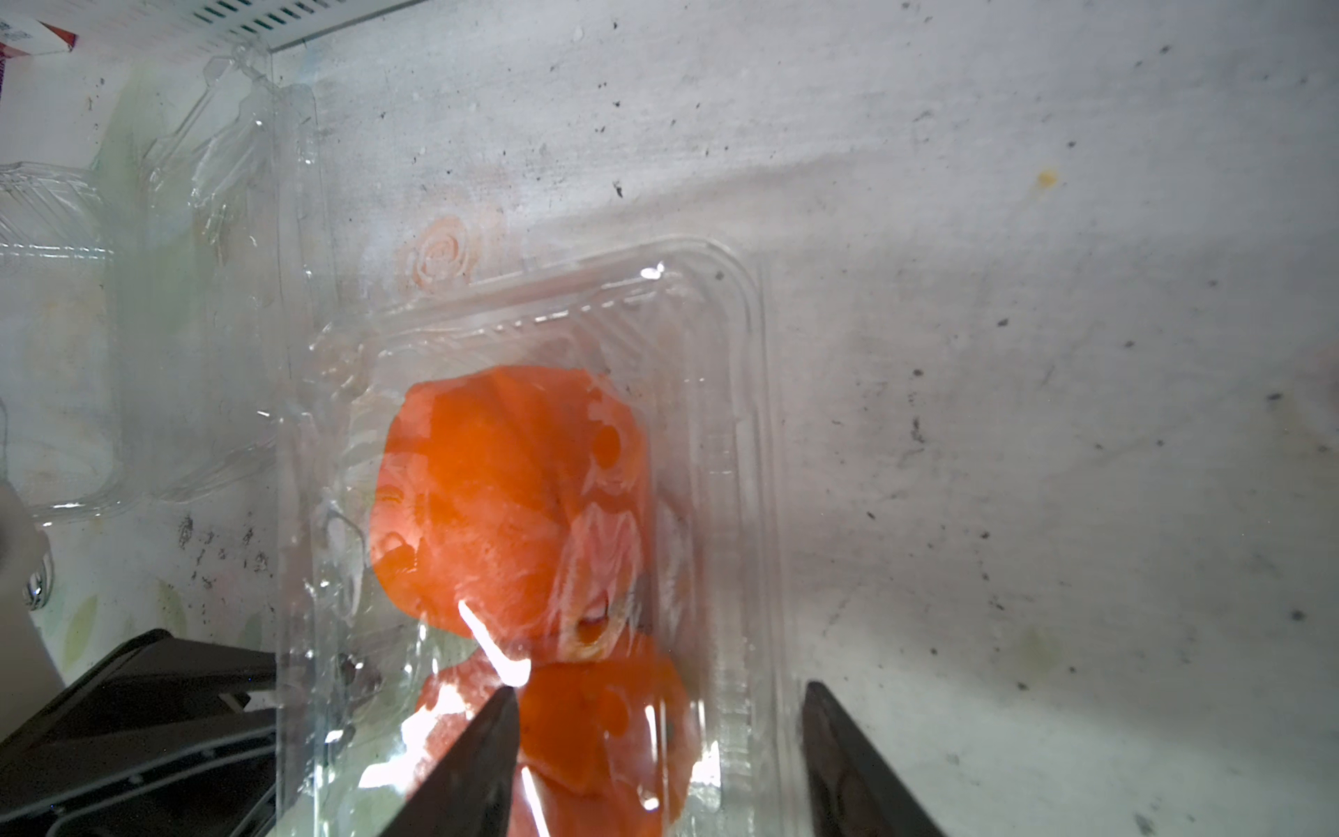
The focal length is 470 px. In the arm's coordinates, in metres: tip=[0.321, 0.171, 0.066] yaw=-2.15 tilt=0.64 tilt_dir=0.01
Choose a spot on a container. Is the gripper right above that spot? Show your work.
Container: at (708, 600)
Where the gripper would land: (732, 617)
Error right in the image ≈ -0.007 m
Error up in the image ≈ 0.004 m
Image right, in the arm's axes = (cos(yaw), sin(yaw)) = (cos(-2.15), sin(-2.15)) = (-0.547, -0.837)
Image up, in the arm's axes = (-sin(yaw), cos(yaw)) = (0.837, -0.547)
Move = error right × image right + error up × image up = -0.007 × (-0.547, -0.837) + 0.004 × (0.837, -0.547) = (0.007, 0.004) m
New position = tip + move = (0.321, 0.171) + (0.007, 0.004) = (0.328, 0.175) m
Distance to move = √(0.007² + 0.004²) = 0.008 m
Lined up (within 0.02 m)? 0.008 < 0.02, so yes
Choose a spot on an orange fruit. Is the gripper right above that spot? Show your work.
Orange fruit: at (513, 480)
Where the gripper would land: (732, 617)
Error right in the image ≈ -0.038 m
Error up in the image ≈ 0.041 m
Image right, in the arm's axes = (cos(yaw), sin(yaw)) = (cos(-2.15), sin(-2.15)) = (-0.547, -0.837)
Image up, in the arm's axes = (-sin(yaw), cos(yaw)) = (0.837, -0.547)
Move = error right × image right + error up × image up = -0.038 × (-0.547, -0.837) + 0.041 × (0.837, -0.547) = (0.055, 0.009) m
New position = tip + move = (0.321, 0.171) + (0.055, 0.009) = (0.376, 0.180) m
Distance to move = √(0.055² + 0.009²) = 0.056 m
Lined up (within 0.02 m)? 0.056 ≥ 0.02, so no
